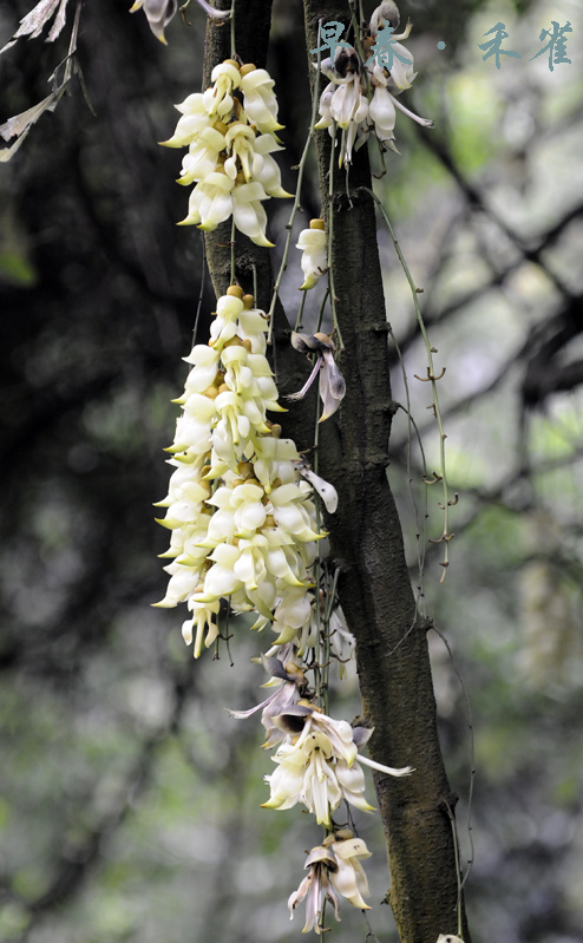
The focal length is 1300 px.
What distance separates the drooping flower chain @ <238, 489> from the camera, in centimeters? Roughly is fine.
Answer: 96 cm
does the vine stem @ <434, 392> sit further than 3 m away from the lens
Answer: no
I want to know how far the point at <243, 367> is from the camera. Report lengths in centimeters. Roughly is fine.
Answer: 96 cm
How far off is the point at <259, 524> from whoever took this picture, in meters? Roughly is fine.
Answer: 0.95 m
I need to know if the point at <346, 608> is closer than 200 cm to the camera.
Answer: yes
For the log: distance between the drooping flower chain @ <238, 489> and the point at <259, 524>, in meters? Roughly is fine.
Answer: 0.03 m
